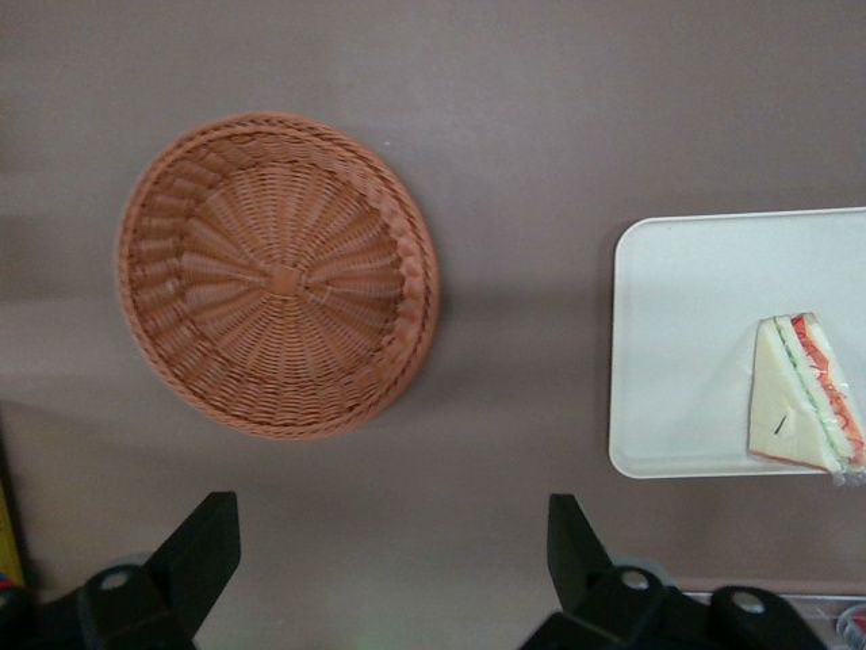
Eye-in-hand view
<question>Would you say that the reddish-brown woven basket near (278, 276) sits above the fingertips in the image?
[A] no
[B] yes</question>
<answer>[B]</answer>
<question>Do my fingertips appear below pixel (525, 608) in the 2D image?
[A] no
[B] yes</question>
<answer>[A]</answer>
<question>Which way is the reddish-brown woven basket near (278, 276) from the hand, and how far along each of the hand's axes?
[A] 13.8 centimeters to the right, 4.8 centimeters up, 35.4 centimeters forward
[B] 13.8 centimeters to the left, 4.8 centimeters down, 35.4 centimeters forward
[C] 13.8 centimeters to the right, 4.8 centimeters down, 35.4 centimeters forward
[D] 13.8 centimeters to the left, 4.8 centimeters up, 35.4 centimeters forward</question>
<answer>[D]</answer>
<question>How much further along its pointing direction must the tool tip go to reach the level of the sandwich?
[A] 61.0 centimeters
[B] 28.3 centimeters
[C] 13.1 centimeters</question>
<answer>[B]</answer>
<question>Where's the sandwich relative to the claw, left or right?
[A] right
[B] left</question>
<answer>[A]</answer>
